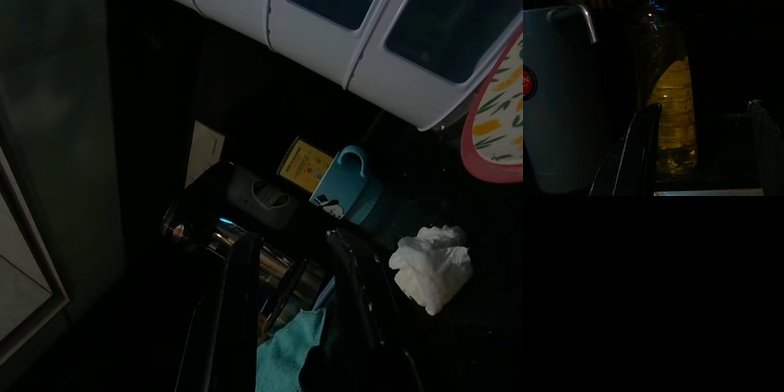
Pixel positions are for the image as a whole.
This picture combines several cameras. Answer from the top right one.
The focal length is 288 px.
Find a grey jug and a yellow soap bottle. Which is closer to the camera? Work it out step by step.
Grey jug: at (546, 107), depth ≈ 34.9 cm
Yellow soap bottle: at (670, 107), depth ≈ 40.7 cm
Depths: 34.9 < 40.7
Answer: grey jug
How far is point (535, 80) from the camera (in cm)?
34.0
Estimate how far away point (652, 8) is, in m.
0.378
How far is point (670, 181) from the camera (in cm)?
40.2
